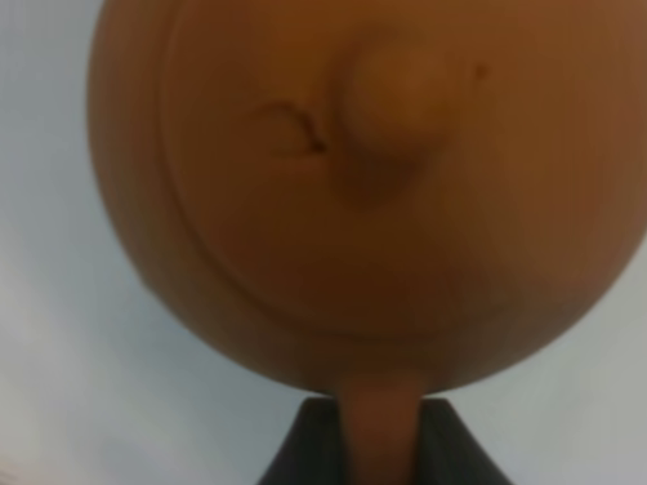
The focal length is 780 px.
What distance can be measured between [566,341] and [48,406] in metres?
0.178

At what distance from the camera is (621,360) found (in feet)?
0.771

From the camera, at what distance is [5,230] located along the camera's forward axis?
0.251m

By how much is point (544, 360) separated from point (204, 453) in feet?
0.401

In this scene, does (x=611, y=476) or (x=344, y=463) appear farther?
(x=611, y=476)

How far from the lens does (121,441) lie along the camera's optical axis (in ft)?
0.927

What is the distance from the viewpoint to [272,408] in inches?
10.43

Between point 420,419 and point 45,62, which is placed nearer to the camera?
point 420,419

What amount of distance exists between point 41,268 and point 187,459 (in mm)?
84

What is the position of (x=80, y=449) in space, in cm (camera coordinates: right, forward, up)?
(-8.7, 28.7, -7.4)

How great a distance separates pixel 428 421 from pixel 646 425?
0.163 m

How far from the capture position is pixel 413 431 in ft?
0.338

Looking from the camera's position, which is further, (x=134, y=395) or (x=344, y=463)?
(x=134, y=395)

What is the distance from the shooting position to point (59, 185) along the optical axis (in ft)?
0.789

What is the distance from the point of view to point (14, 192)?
0.802 feet

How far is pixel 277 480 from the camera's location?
95mm

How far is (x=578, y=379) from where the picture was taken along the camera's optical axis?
0.241m

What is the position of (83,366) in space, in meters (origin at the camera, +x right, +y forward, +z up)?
(-0.081, 0.271, -0.042)

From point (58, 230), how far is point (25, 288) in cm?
2.7

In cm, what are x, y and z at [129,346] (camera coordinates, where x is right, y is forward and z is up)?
(-6.4, 26.4, -3.4)
